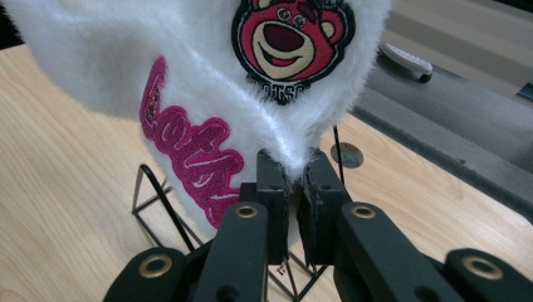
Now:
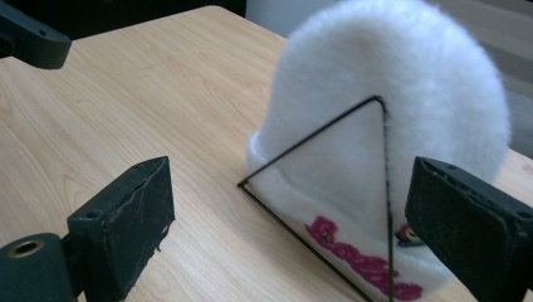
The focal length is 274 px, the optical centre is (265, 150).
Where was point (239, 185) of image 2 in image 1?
[133, 212]
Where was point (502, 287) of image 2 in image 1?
on the gripper
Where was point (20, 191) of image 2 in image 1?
out of view
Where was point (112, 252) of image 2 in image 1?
on the gripper
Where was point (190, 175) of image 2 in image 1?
[86, 201]
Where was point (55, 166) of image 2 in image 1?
out of view
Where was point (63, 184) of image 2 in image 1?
out of view
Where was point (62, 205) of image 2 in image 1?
out of view
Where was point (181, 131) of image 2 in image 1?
[90, 152]
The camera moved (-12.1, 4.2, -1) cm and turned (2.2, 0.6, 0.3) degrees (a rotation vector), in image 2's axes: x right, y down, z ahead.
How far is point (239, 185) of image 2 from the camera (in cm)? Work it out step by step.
Same point in image 1: (133, 212)
Lens distortion: small
With the camera's turn undone = (133, 212) rotated by (-2.2, -0.6, -0.3) degrees = (129, 224)
Disparity in x = 129 - 239 = -110 px
Pixels from centre = 129 - 265 = -136 px
Depth = (focal length · move right - pixels from centre · move ahead) / disparity = (274 · (-12.1) - (-136) · (-1)) / (-110) = (-3315.4 - 136) / (-110) = -3451.4 / (-110) = 31.4 cm
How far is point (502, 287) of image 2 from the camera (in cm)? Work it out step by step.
Same point in image 1: it moves with the camera, so can't triangulate
Estimated depth ≈ 5.9 cm
